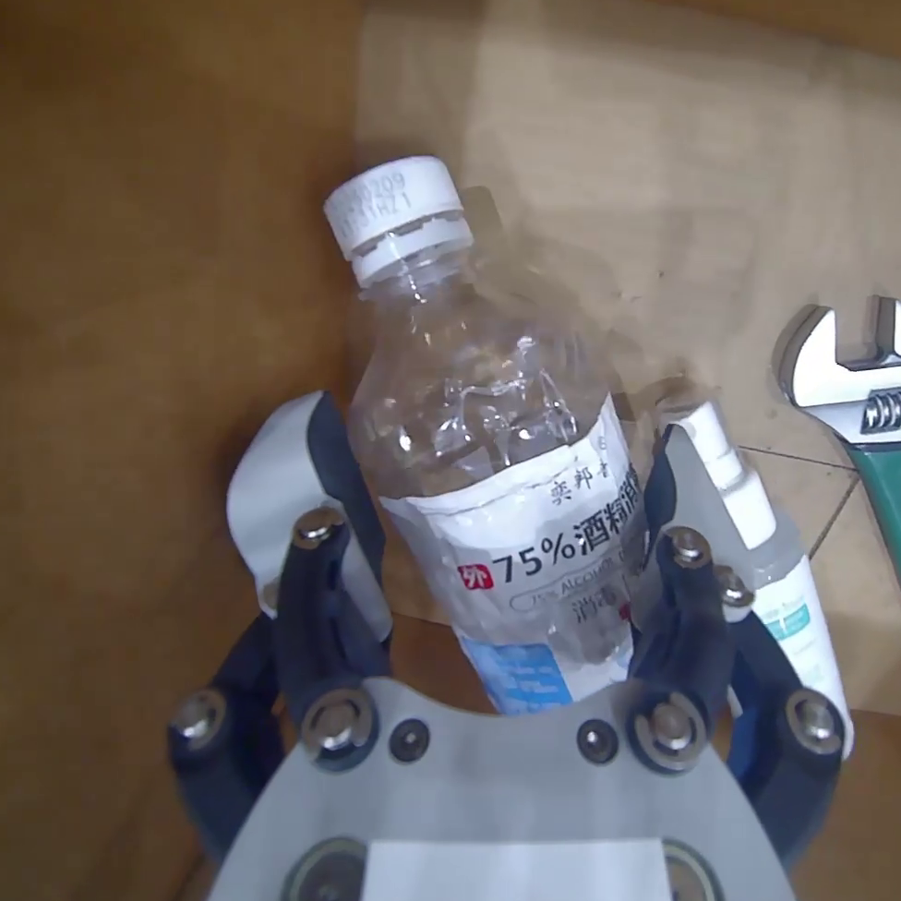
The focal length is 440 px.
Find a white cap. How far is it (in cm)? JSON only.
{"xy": [402, 192], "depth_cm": 9.9}
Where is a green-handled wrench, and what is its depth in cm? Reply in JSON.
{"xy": [870, 402], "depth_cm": 12.9}
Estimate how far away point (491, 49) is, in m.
0.11
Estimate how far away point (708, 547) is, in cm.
8.9
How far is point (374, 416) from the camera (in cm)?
10.1
